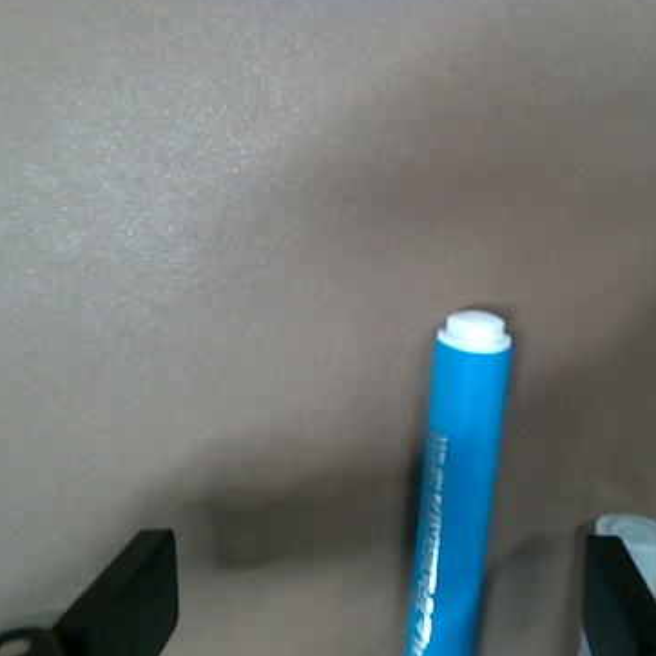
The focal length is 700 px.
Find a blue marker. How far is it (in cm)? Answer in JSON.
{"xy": [457, 520], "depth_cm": 15.1}
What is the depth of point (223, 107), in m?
0.145
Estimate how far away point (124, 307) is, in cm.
15.3
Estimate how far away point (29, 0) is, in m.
0.142
